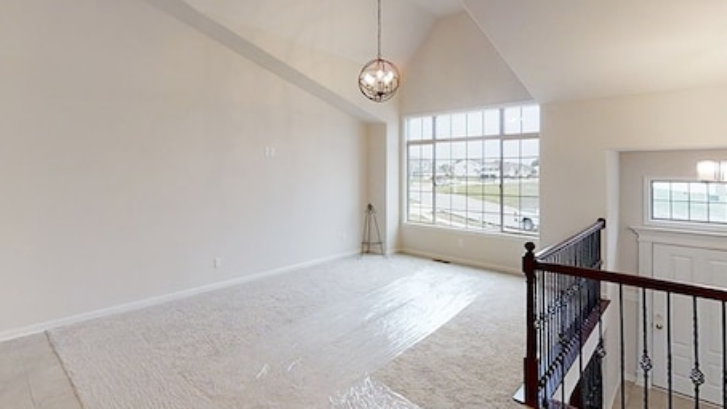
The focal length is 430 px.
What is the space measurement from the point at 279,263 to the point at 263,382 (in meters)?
3.12

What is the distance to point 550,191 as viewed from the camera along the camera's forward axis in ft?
19.1

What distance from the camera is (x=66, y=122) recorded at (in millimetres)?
4114

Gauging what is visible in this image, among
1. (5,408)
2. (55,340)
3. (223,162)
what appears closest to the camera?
(5,408)

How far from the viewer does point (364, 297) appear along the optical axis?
17.3 ft

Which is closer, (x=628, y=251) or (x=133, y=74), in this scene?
(x=133, y=74)

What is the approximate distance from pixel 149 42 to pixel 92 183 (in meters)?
1.69

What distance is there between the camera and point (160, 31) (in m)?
4.77

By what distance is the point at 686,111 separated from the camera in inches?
190

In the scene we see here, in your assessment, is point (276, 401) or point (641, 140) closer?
point (276, 401)

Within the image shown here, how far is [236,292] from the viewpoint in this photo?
5355 mm

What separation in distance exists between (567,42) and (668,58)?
93 centimetres

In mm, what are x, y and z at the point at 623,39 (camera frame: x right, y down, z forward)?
(2338, -1499, 4124)

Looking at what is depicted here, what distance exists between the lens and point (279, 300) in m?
5.09

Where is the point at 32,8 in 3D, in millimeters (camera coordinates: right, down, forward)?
(-3133, -1846, 3841)

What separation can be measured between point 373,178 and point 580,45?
4.11 meters

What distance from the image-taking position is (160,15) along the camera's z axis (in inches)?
187

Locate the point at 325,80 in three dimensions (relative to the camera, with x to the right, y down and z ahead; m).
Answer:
(-0.57, -1.80, 6.30)

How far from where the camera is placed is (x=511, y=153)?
6800 mm

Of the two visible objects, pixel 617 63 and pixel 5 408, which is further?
pixel 617 63

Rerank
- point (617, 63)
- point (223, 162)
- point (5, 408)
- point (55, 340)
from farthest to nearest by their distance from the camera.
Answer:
point (223, 162), point (617, 63), point (55, 340), point (5, 408)

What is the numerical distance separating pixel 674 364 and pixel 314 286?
4560mm

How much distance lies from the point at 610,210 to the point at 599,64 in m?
1.82
